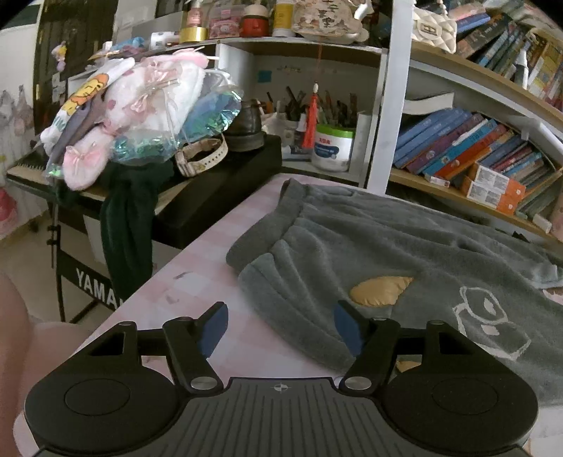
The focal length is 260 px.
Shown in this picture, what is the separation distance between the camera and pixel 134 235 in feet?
0.971

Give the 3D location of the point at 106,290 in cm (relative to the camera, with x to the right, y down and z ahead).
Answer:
(-55.9, 15.2, 69.3)

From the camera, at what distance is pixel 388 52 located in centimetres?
35.5

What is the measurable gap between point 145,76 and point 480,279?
1.705 feet

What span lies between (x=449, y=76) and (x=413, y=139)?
19.6cm

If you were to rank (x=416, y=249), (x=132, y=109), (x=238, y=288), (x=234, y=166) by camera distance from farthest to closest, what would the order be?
(x=234, y=166) > (x=132, y=109) > (x=416, y=249) > (x=238, y=288)

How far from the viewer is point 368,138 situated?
509mm

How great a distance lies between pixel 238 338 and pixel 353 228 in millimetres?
164

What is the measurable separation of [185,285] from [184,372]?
0.545 ft

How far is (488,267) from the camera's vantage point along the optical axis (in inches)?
9.20

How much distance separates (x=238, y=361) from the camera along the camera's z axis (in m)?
0.162

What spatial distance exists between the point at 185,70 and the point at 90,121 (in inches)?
6.50

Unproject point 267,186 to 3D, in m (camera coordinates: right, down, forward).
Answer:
(-0.024, -0.096, 0.444)

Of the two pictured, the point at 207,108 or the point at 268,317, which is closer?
the point at 268,317

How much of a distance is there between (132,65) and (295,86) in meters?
0.519

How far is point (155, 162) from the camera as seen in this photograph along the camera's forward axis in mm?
300

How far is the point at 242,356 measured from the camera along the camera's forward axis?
0.545 feet

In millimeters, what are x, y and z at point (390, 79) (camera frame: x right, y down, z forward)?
(194, -294, 377)

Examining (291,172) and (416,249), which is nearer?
(416,249)

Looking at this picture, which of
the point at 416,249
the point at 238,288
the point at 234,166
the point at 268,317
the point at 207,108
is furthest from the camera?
the point at 234,166

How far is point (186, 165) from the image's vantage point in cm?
36.7

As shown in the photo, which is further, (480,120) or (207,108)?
(480,120)

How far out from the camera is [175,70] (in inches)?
12.06
